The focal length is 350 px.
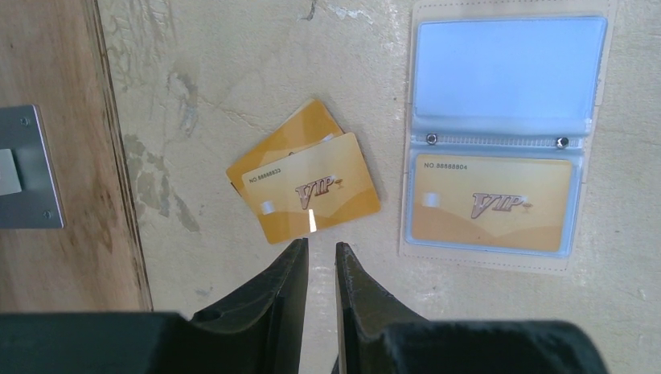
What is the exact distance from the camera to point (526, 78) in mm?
187

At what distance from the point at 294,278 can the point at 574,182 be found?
6.94 inches

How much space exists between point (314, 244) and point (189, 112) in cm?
13.3

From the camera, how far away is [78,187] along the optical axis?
0.913 ft

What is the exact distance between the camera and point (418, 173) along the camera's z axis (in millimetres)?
212

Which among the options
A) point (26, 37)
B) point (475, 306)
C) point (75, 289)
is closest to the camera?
point (475, 306)

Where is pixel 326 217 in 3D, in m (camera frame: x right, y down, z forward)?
(-0.003, 0.020, 0.232)

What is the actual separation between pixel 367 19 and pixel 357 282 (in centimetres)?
17.4

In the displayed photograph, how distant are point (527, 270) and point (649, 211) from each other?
0.074 meters

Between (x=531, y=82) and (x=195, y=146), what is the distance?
0.224 m

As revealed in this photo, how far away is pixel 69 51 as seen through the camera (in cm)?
25.6

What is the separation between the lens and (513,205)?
0.655 feet

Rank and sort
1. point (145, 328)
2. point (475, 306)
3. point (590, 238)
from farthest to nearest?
point (475, 306) → point (590, 238) → point (145, 328)

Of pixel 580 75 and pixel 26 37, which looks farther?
pixel 26 37

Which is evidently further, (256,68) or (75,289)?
(75,289)

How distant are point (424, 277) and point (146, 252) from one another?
0.225 meters

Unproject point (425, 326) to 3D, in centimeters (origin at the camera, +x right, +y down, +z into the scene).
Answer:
(0.9, 1.3, 3.2)

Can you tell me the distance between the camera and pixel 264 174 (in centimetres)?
23.8

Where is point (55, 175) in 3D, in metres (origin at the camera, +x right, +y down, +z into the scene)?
(-0.221, -0.009, 0.282)

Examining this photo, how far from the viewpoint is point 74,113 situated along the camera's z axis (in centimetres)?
26.5

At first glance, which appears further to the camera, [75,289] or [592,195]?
[75,289]

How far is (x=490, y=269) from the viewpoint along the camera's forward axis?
22.1cm

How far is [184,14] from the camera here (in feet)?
0.790
